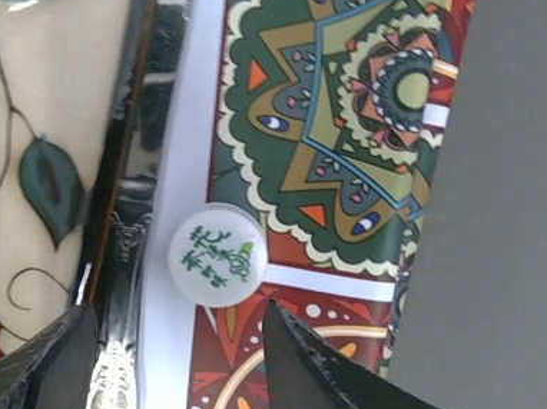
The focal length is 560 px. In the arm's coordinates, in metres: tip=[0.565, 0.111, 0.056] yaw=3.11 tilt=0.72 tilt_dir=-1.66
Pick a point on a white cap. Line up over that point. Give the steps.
White cap: pixel (216, 252)
Going straight down, the gripper lands at: (176, 291)
Gap right in the picture ≈ 0.012 m
Gap up in the picture ≈ 0.014 m
Picture right, in the arm's axes = (cos(yaw), sin(yaw)) = (cos(3.11), sin(3.11)) = (-1.000, 0.032)
Picture up, in the arm's axes = (-sin(yaw), cos(yaw)) = (-0.032, -1.000)
Move = gap right × picture right + gap up × picture up = 0.012 × (-1.000, 0.032) + 0.014 × (-0.032, -1.000) = (-0.012, -0.014) m
New position = tip + move = (0.565, 0.111) + (-0.012, -0.014) = (0.553, 0.097) m
Distance to move = √((-0.012)² + (-0.014)²) = 0.018 m
Lined up before moving (within 0.02 m)? 0.018 < 0.02, so yes
